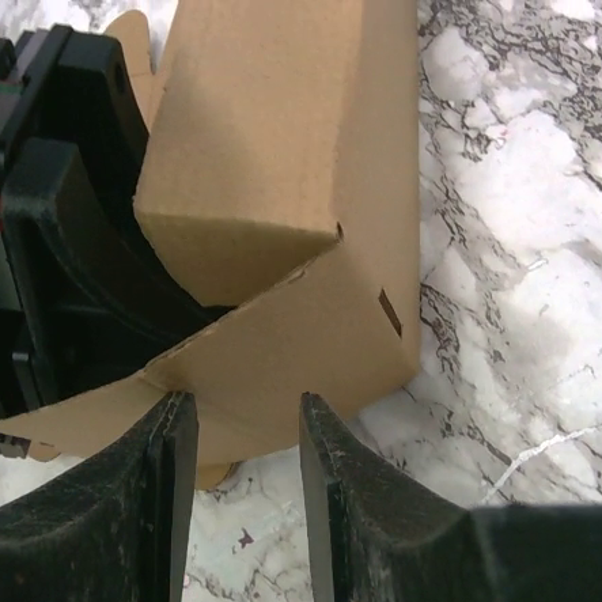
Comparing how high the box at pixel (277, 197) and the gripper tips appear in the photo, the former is higher.
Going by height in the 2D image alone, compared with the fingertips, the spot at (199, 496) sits lower.
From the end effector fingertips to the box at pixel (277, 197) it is 0.053 metres.
